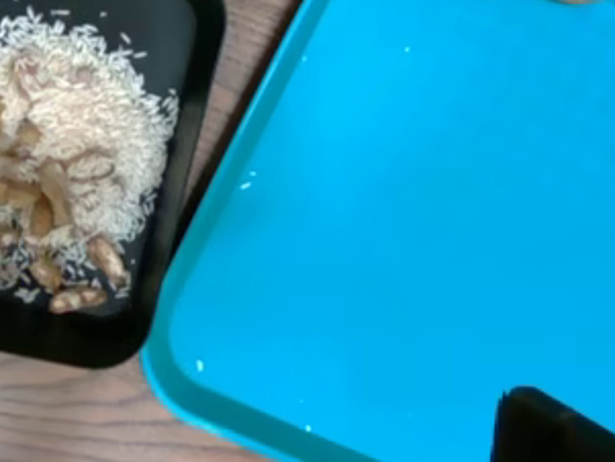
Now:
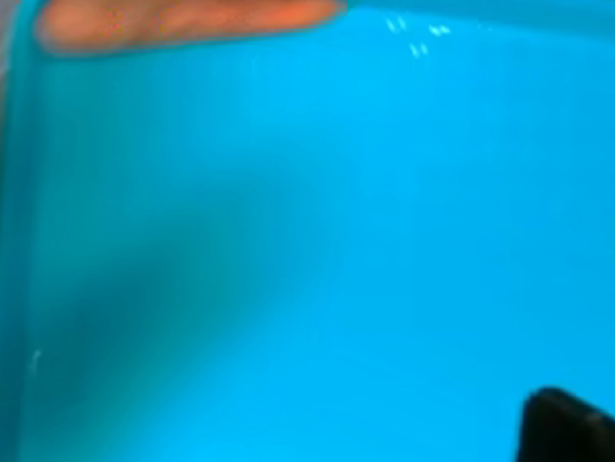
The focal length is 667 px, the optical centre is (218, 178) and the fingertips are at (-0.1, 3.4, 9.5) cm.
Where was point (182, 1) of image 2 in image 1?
out of view
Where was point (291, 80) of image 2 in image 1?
[534, 41]
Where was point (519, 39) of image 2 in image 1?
out of view
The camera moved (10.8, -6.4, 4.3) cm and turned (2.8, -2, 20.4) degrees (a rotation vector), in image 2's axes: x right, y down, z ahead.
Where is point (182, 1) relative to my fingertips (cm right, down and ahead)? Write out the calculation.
Match in image 1: out of view, so can't triangulate
Depth ≈ 26.1 cm
Right of the camera = (x - centre x) × depth / focal length = (182 - 218) × 26.1 / 667 = -1.4 cm
Down from the camera = (y - centre y) × depth / focal length = (1 - 178) × 26.1 / 667 = -6.9 cm
From the fingertips = (right, down, depth) - fingertips = (-1.4, -6.9, 26.1) - (-0.1, 3.4, 9.5) = (-1.3, -10.3, 16.6) cm
Would closing now pinch that exact spot? no
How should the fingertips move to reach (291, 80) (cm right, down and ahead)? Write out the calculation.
Match in image 1: (534, 41)
Lens distortion: small
Without the rotation = (534, 41) rotated by (-2.8, 2, -20.4) degrees = (496, -33)
Shift in x = 496 - 291 = 205 px
Pixels from centre = 496 - 218 = 278 px
Depth = (focal length × move right - pixels from centre × move ahead) / shift = (667 × 10.8 - 278 × 4.3) / 205 = (7203.6 - 1195.4) / 205 = 6008.2 / 205 = 29.3 cm
Right of the camera = (x - centre x) × depth / focal length = (291 - 218) × 29.3 / 667 = 3.2 cm
Down from the camera = (y - centre y) × depth / focal length = (80 - 178) × 29.3 / 667 = -4.3 cm
From the fingertips = (right, down, depth) - fingertips = (3.2, -4.3, 29.3) - (-0.1, 3.4, 9.5) = (3.3, -7.7, 19.8) cm
Would closing now pinch that exact spot? no
